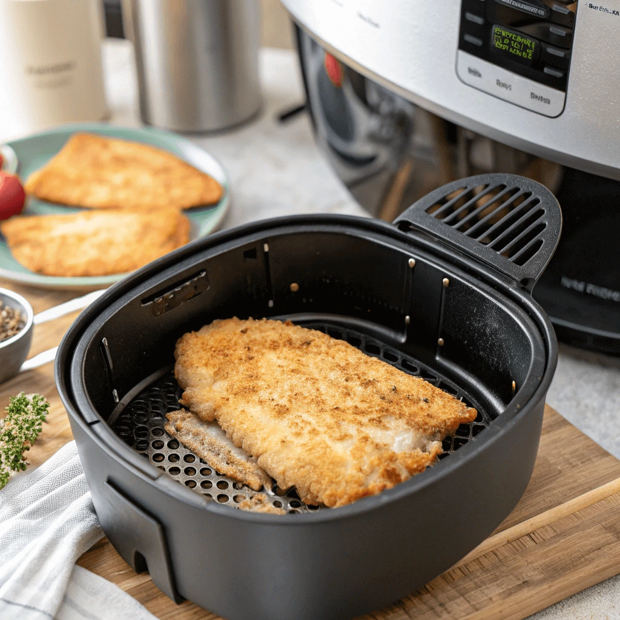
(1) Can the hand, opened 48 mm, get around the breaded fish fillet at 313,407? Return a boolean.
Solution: False
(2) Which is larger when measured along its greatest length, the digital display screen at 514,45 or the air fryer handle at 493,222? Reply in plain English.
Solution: the air fryer handle
